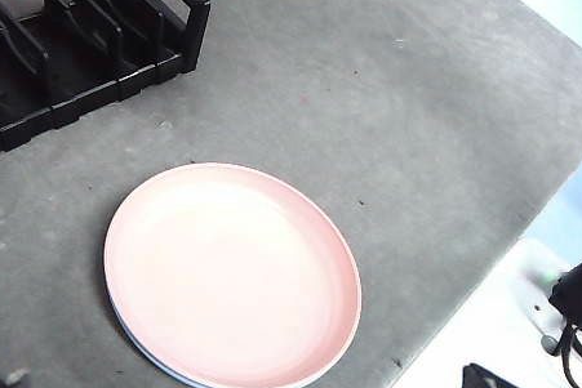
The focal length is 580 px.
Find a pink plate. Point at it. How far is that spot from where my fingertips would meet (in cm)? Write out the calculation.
Where the fingertips would meet: at (252, 384), depth ≈ 12.3 cm
Pink plate: at (232, 281), depth ≈ 46.9 cm
Ahead = object depth - fingertip depth = 46.9 - 12.3 = 34.6 cm
Right of the fingertips ≈ -1.3 cm
Down from the fingertips ≈ 0.0 cm
Total distance = sqrt(ahead^2 + right^2 + down^2) = sqrt(34.6^2 + (-1.3)^2 + 0.0^2) = 34.6 cm
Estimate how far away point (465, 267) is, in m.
0.556
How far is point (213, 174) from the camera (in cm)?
50.1
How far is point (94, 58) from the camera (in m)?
0.555
